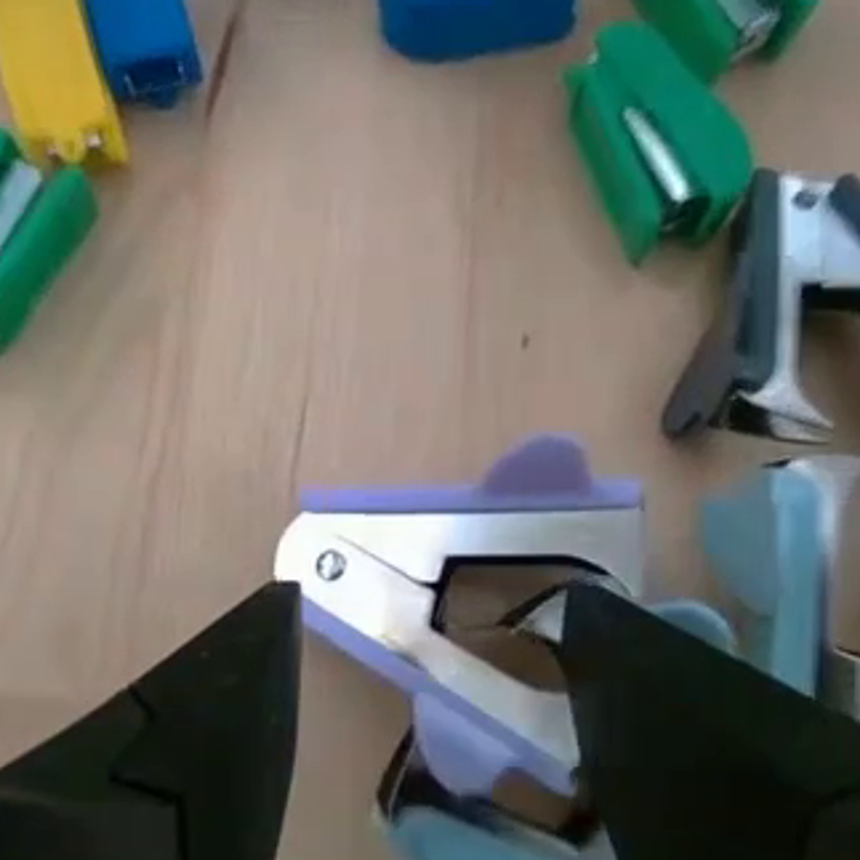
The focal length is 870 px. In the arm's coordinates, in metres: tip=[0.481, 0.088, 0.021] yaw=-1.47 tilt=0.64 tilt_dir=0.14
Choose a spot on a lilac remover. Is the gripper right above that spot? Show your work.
Lilac remover: pixel (406, 536)
Going straight down, the gripper lands at: (439, 640)
Offset right in the picture ~ -0.004 m
Offset up in the picture ~ 0.016 m
Picture right, in the arm's axes = (cos(yaw), sin(yaw)) = (cos(-1.47), sin(-1.47)) = (0.101, -0.995)
Picture up, in the arm's axes = (-sin(yaw), cos(yaw)) = (0.995, 0.101)
Move = offset right * picture right + offset up * picture up = -0.004 * (0.101, -0.995) + 0.016 * (0.995, 0.101) = (0.016, 0.006) m
Target = tip + move = (0.481, 0.088) + (0.016, 0.006) = (0.497, 0.094) m
Length of the move = sqrt(0.016**2 + 0.006**2) = 0.017 m
Lined up (within 0.02 m)? 0.017 < 0.02, so yes
